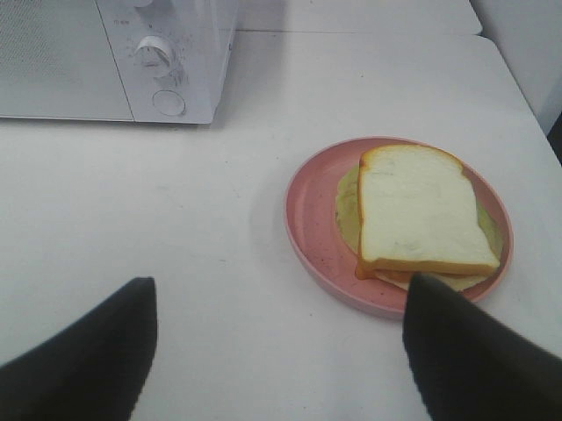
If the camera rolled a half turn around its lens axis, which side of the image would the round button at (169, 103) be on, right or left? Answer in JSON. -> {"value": "right"}
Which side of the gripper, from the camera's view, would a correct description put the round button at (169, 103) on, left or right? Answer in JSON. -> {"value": "left"}
